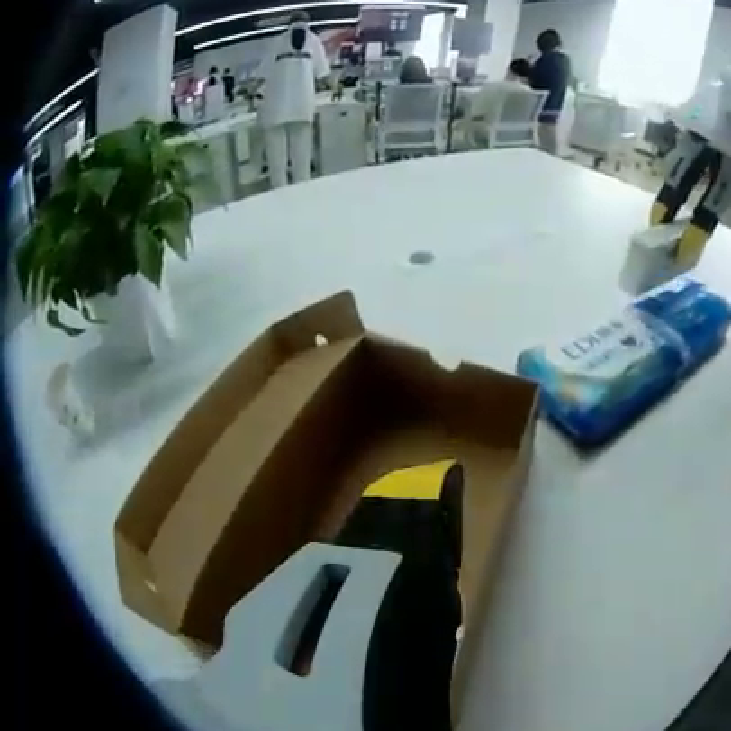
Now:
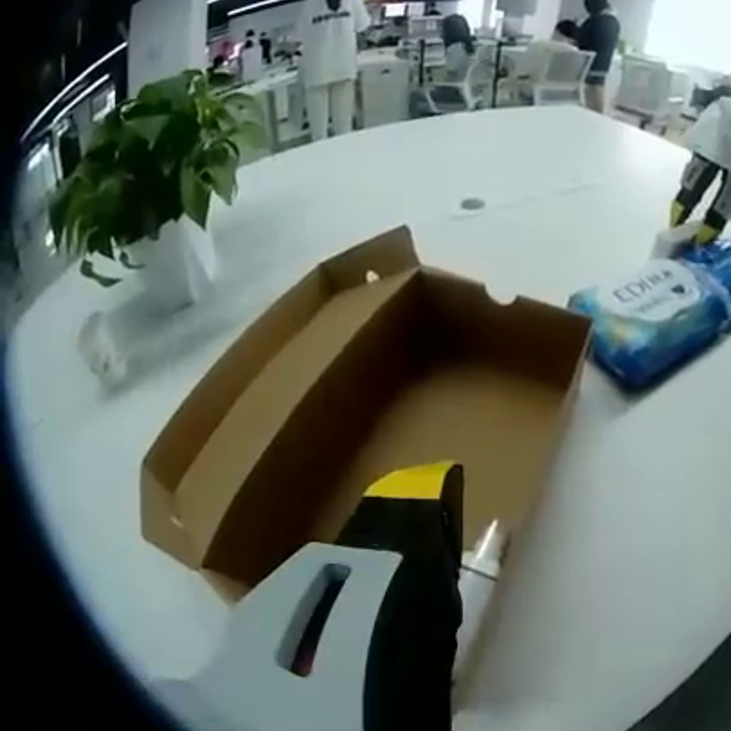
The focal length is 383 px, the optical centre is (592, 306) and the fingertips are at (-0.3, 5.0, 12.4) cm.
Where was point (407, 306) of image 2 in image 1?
[355, 373]
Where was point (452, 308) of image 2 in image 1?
[398, 374]
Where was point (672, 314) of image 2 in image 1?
[623, 368]
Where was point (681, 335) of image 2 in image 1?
[634, 388]
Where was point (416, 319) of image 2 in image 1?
[364, 385]
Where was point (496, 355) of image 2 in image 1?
[443, 421]
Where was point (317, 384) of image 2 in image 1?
[276, 449]
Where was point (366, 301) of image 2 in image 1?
[317, 366]
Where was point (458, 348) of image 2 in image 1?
[407, 413]
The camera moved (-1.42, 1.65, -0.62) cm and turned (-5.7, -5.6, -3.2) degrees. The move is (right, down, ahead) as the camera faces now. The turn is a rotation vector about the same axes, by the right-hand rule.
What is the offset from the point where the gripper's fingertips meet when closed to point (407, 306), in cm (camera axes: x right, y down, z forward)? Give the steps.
Same point in image 1: (355, 373)
Lens distortion: too large to triangulate
Depth ≈ 28.4 cm
Right of the camera ≈ -15.0 cm
Down from the camera ≈ 0.0 cm
Offset = (right, down, depth) - fingertips = (-15.0, 0.0, 28.4) - (-0.3, 5.0, 12.4) = (-14.7, -5.0, 16.0) cm
Between the fingers? no
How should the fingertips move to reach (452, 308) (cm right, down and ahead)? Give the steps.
Same point in image 1: (398, 374)
Lens distortion: too large to triangulate
Depth ≈ 30.3 cm
Right of the camera ≈ -11.6 cm
Down from the camera ≈ 0.2 cm
Offset = (right, down, depth) - fingertips = (-11.6, 0.2, 30.3) - (-0.3, 5.0, 12.4) = (-11.3, -4.8, 17.9) cm
Between the fingers? no
